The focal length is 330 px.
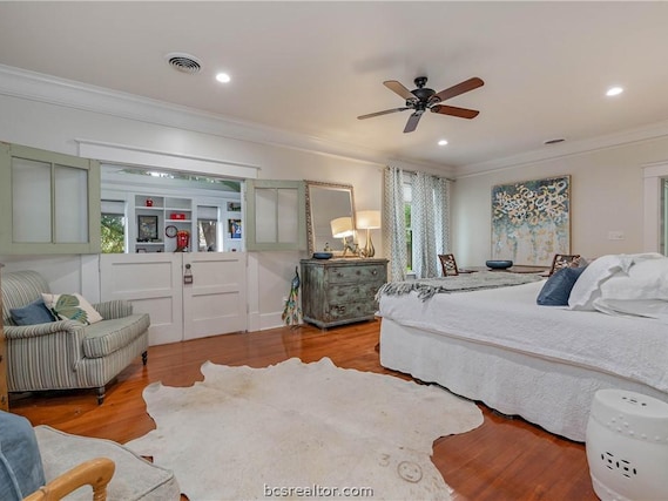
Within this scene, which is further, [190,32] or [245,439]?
[190,32]

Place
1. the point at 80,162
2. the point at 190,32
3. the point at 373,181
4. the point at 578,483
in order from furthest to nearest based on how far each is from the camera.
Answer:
the point at 373,181
the point at 80,162
the point at 190,32
the point at 578,483

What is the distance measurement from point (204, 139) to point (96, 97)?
1076 mm

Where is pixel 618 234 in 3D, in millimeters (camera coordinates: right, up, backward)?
(3927, 228, -4839)

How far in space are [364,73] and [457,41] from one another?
773 millimetres

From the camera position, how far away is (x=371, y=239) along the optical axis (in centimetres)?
547

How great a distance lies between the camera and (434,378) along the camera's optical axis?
2.61m

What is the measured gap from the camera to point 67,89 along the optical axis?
2992mm

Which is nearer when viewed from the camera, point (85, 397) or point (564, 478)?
point (564, 478)

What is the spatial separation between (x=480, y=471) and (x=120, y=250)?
17.8 ft

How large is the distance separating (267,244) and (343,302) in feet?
4.10

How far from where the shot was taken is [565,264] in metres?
4.53

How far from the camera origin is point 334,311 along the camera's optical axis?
14.2ft

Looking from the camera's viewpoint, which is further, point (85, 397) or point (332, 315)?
point (332, 315)

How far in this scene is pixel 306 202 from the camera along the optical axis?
4.58 meters

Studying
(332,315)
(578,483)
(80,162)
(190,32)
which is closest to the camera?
(578,483)

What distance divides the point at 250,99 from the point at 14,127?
209cm

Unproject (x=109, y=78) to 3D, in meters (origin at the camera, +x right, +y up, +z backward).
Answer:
(-2.03, 1.56, -2.92)

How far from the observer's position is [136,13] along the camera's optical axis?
7.02 ft

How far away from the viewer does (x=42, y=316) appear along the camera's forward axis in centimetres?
235

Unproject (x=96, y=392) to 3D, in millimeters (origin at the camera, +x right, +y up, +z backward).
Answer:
(-1689, -1010, -2301)

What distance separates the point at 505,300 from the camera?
2.39m

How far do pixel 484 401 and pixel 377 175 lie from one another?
156 inches
